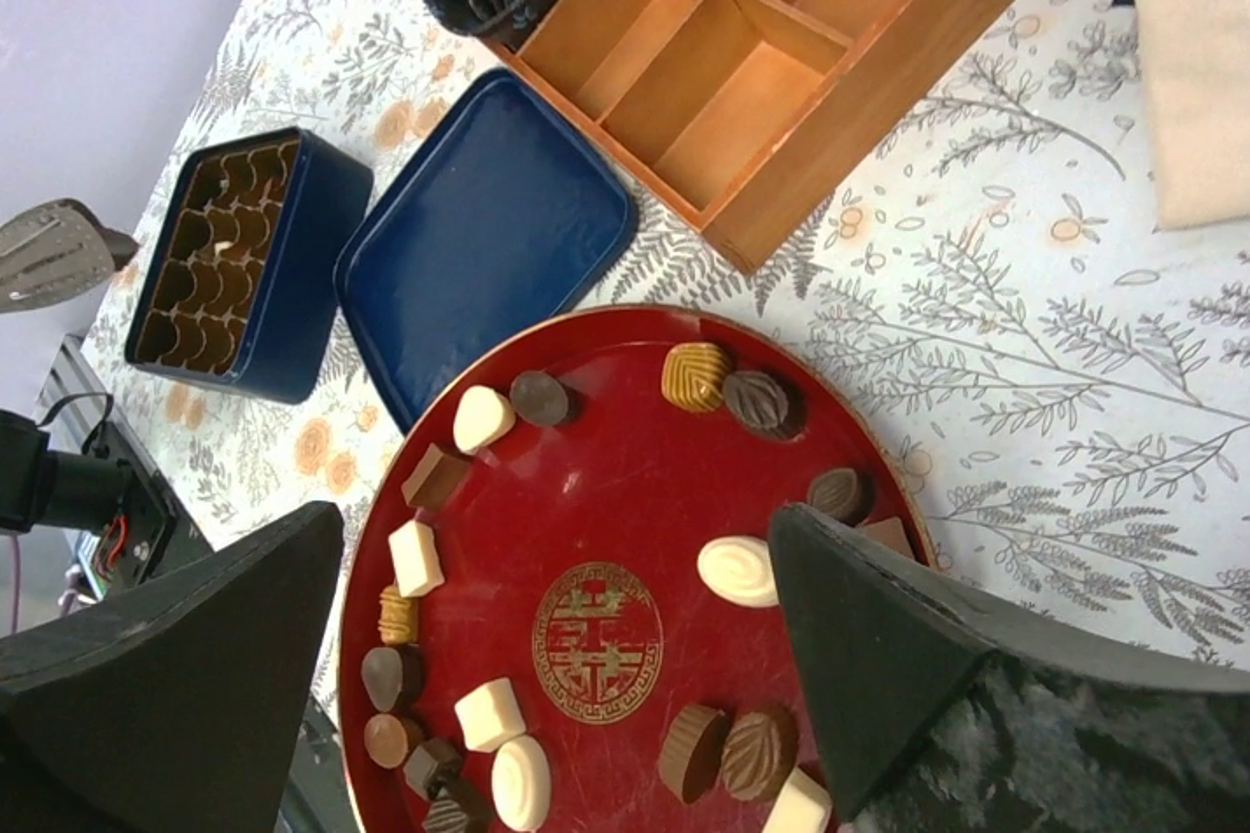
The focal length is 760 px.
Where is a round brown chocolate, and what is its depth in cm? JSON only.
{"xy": [394, 664], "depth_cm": 38.4}
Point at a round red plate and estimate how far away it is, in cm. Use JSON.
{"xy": [585, 511], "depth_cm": 35.8}
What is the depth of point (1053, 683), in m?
0.07
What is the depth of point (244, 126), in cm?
69.7
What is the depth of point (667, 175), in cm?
37.4
